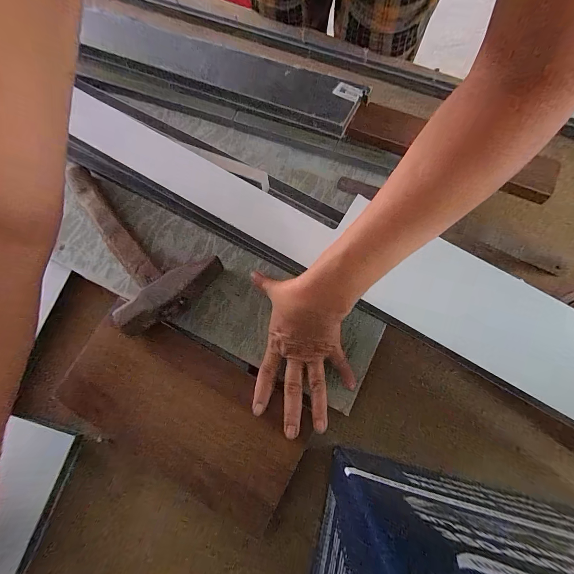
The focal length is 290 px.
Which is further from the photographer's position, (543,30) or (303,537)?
(303,537)

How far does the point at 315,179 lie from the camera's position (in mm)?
387

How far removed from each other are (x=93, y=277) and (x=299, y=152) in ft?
1.016

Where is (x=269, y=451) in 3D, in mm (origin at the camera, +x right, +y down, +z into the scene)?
(-18, 171, 301)

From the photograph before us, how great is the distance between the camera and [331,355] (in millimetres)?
302

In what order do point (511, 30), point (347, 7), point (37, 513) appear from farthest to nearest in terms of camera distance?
1. point (347, 7)
2. point (37, 513)
3. point (511, 30)

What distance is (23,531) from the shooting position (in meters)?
0.276

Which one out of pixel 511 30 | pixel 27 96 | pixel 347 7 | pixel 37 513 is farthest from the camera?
pixel 347 7

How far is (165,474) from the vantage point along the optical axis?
312mm

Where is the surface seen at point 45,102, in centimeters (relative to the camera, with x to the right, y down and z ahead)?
(-14.3, -10.9, 17.1)

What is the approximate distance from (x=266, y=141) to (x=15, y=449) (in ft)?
1.446

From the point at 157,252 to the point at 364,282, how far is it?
10.37 inches

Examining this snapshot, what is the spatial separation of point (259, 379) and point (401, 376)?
0.548ft

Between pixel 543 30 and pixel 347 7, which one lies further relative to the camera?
pixel 347 7

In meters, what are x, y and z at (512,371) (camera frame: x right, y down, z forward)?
(0.285, 0.107, 0.365)

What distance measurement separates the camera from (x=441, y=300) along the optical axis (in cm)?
49.4

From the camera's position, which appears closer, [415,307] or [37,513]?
[37,513]

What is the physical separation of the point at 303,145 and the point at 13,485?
487mm

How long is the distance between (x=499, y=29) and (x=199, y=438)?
423mm

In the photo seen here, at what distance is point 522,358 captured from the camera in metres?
0.361

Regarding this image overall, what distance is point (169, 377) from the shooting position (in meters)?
0.323

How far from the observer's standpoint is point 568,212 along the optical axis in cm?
41.6

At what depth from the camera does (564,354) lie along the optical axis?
1.075ft
